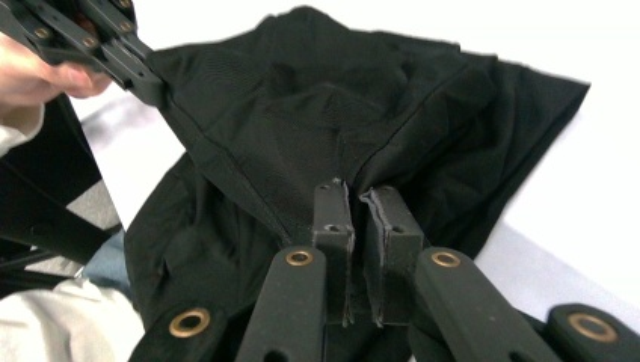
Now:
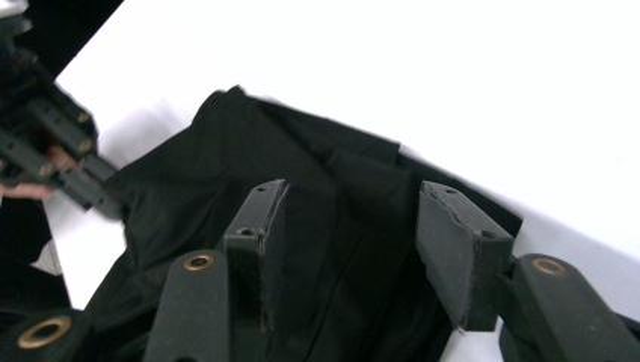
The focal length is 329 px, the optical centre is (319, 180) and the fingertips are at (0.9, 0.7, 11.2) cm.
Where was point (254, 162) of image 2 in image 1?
[314, 54]
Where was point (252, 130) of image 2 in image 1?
[314, 32]
